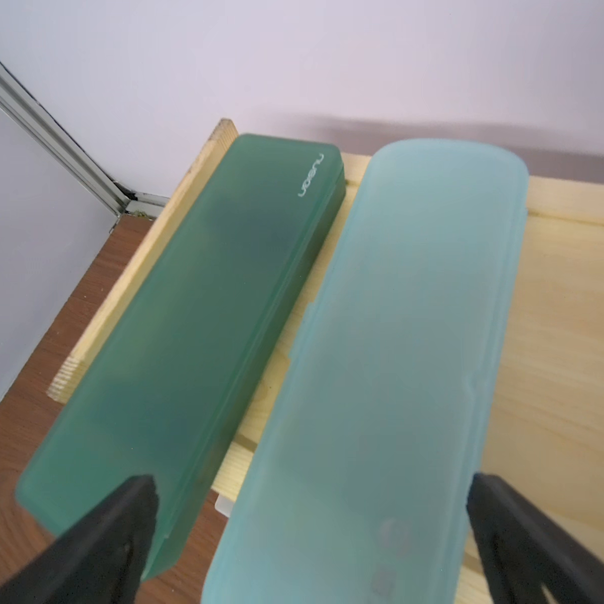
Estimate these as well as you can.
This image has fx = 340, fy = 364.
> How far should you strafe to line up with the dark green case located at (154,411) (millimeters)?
Left by 60 mm.
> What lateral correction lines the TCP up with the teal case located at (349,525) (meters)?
Right by 0.017 m.
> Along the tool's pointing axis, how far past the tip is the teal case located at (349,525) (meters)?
About 0.008 m.
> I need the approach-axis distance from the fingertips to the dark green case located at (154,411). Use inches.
About 1.7 in.
